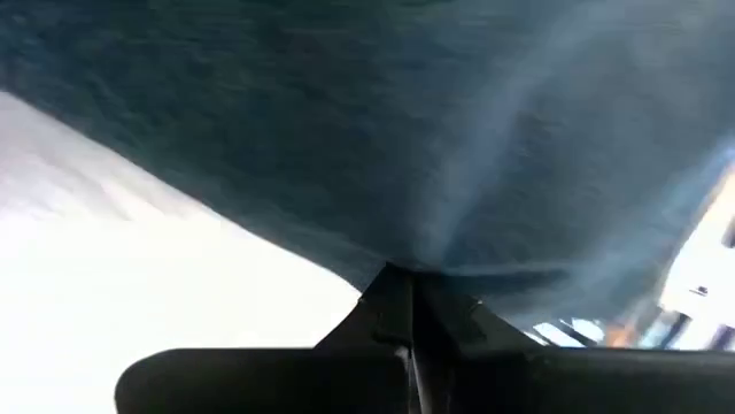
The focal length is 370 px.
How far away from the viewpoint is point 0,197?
74 mm

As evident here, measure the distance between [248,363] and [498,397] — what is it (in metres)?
0.030

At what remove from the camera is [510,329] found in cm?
6.4

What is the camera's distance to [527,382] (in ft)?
0.126

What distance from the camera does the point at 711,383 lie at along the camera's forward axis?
3.4 cm

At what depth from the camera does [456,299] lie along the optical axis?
7.6 centimetres

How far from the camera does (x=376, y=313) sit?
0.070m

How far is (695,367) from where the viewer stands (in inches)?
1.34

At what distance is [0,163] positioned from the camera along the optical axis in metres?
0.072

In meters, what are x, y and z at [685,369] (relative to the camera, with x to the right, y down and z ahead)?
(0.029, 0.015, 0.034)

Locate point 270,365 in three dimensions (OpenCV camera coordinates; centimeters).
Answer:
(-0.9, 1.4, 3.4)

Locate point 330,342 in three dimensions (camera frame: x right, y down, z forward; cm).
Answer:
(-0.6, 2.1, 5.9)

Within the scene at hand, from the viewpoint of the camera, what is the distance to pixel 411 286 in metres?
0.083

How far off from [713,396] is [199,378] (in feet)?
0.156

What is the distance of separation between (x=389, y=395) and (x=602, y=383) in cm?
2.0
